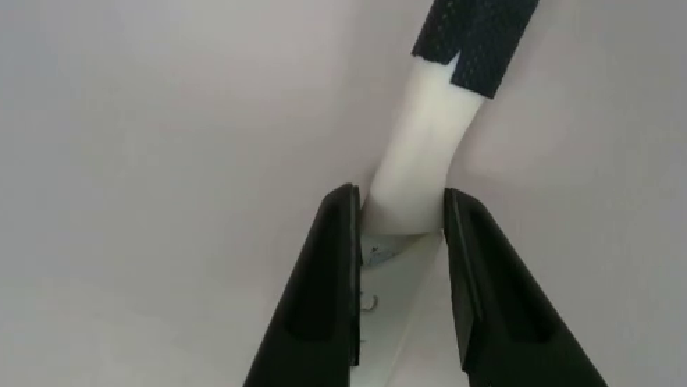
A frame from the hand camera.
- Checking: how far is the surface at <67, 358> from my camera right now?
- about 0.166 metres
- In three-dimensional space, how far apart are the surface at <501, 112> and the surface at <630, 290>?
- about 0.076 metres
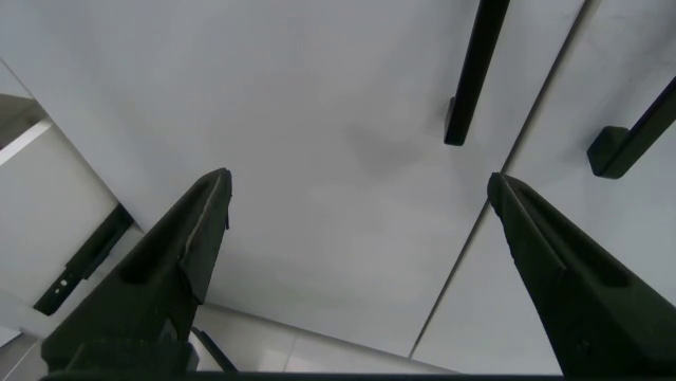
- Checking: how far is the surface at <600, 212> from my camera right now?
- about 0.239 metres
- In three-dimensional space, how far apart are the surface at <121, 332> and the surface at <48, 194>?
- about 0.413 metres
